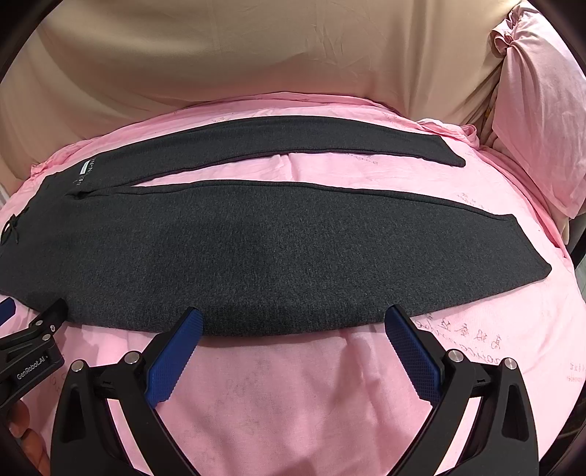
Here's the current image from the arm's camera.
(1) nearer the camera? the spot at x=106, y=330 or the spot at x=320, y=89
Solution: The spot at x=106, y=330.
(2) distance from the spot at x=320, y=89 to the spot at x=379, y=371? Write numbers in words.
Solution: Fifty-four centimetres.
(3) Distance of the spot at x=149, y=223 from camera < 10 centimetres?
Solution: No.
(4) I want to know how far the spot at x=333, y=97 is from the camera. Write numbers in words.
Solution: Forty-five centimetres.
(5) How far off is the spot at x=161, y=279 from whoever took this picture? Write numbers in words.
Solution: Sixteen centimetres.
